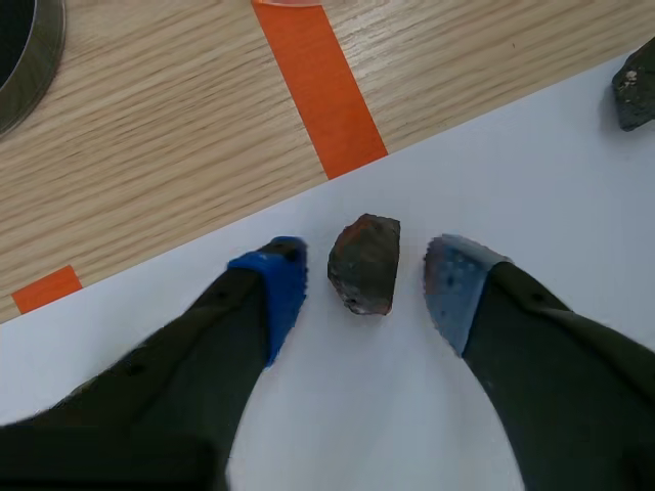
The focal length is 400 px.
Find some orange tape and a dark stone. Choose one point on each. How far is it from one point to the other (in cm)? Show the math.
Orange tape: at (317, 87), depth ≈ 12.4 cm
Dark stone: at (363, 264), depth ≈ 11.2 cm
Difference across the image ≈ 5.6 cm
Depth difference = 12.4 - 11.2 = 1.2 cm
Distance = √(difference across the image² + depth difference²) = √(5.6² + 1.2²) = 5.7 cm
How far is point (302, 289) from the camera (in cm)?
12.4
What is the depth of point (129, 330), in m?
0.120
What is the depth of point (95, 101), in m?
0.123
